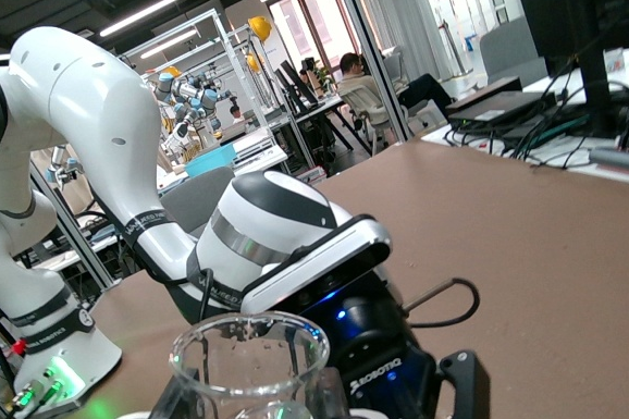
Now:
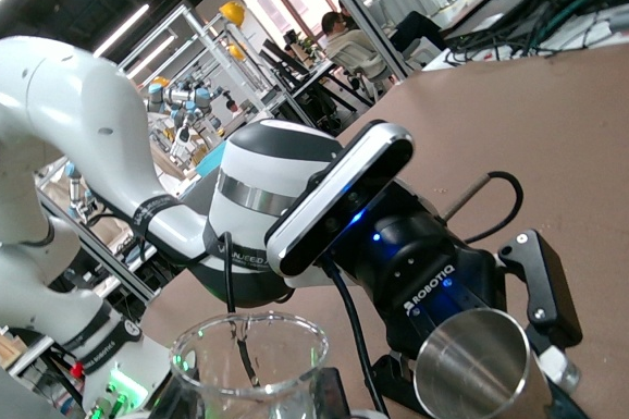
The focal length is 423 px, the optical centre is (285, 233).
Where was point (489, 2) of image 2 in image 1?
[495, 96]
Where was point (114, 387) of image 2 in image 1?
[52, 373]
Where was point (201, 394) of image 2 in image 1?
moved
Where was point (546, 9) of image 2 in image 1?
[541, 122]
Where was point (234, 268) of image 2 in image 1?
[210, 301]
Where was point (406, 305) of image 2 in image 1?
[352, 383]
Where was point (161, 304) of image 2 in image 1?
[119, 296]
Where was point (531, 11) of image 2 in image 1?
[528, 118]
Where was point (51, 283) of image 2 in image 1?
[17, 255]
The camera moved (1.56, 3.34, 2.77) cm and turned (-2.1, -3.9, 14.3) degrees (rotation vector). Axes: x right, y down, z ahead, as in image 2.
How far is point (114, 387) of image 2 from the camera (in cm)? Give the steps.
In image 1: (52, 373)
Lens distortion: small
Corrected for the turn = (52, 373) rotated by (2.1, 3.9, -14.3) degrees = (128, 399)
Shift in x = 128 - 114 = 14 px
Pixels from centre = 128 - 285 = -157 px
Depth = (focal length * move right - pixels from centre * move ahead) / shift = (423 * 1.56 - (-157) * 2.77) / 14 = (659.88 - (-434.89)) / 14 = 1094.77 / 14 = 78.2 cm
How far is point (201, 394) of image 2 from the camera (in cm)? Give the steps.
In image 1: it moved, so can't triangulate
Depth by eye ≈ 12.6 cm
